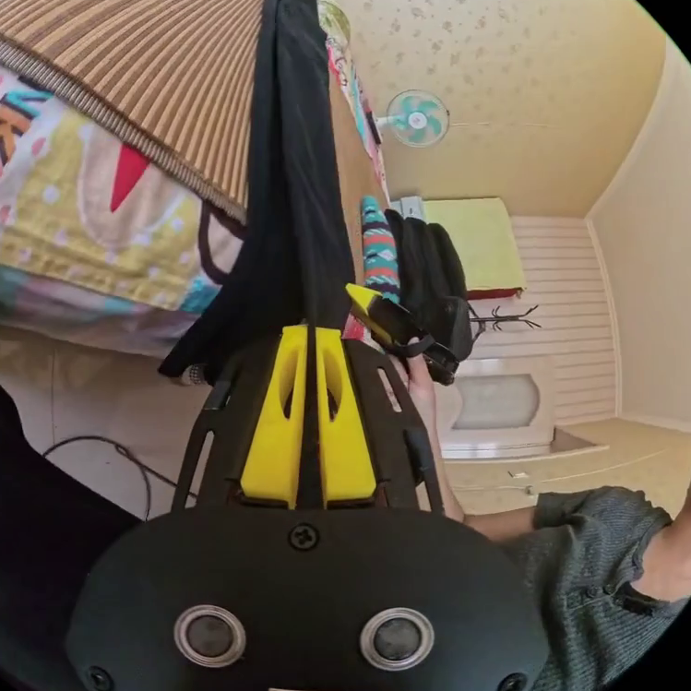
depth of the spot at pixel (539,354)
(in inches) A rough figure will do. 105
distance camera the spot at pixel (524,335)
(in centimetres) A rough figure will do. 273
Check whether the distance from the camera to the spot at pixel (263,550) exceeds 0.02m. yes
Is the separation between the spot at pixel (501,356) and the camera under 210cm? no
